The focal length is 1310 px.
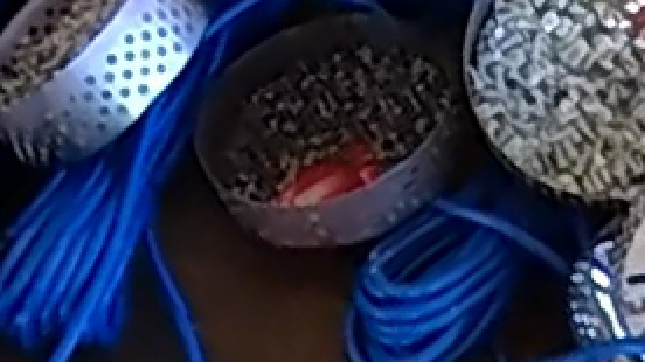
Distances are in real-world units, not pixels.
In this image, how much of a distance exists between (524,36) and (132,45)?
193 mm

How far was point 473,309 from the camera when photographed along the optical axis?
62.1 centimetres

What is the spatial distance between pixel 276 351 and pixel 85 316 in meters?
0.100

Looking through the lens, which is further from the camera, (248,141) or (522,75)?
(248,141)

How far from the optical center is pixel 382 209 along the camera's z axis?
640 millimetres

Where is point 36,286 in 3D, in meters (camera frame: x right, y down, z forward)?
(-0.137, 0.050, 0.629)

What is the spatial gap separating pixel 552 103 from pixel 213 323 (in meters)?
0.204

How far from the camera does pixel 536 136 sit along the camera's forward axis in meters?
0.630

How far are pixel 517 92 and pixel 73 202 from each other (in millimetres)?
226

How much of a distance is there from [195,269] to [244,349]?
5.1 centimetres

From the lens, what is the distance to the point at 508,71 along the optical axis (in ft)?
2.097

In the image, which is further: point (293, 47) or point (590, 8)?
point (293, 47)

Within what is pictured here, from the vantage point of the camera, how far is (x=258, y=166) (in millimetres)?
688

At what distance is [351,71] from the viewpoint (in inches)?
27.77

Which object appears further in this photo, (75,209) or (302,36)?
(302,36)

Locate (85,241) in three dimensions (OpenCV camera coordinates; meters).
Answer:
(-0.116, 0.030, 0.641)

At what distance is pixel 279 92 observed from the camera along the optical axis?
717 mm

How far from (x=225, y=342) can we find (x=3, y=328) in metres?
0.110

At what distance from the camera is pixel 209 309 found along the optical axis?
26.57 inches

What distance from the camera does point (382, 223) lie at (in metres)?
0.643

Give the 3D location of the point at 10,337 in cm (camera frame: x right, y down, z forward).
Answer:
(-15.0, 7.5, 63.2)
